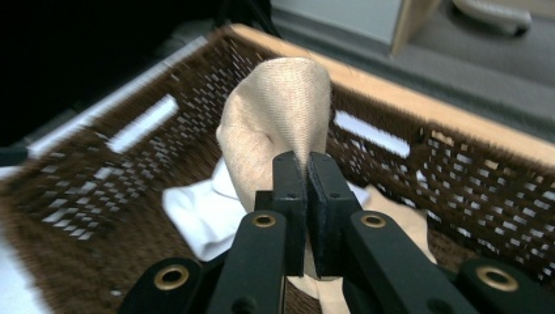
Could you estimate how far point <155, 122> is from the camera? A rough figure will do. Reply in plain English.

The depth is 293 mm.

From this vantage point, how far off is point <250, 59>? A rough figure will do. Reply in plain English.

Point <250, 59> sits about 315 mm away.

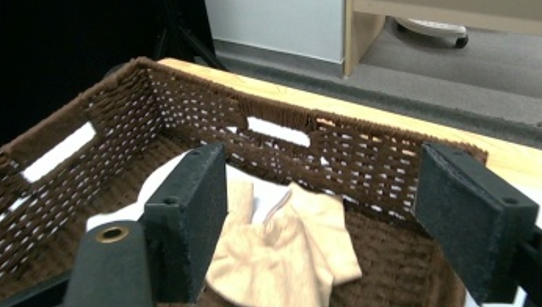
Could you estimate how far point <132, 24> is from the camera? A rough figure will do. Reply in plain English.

The depth is 1570 mm.

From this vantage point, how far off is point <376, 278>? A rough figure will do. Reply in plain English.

Point <376, 278> sits about 305 mm away.

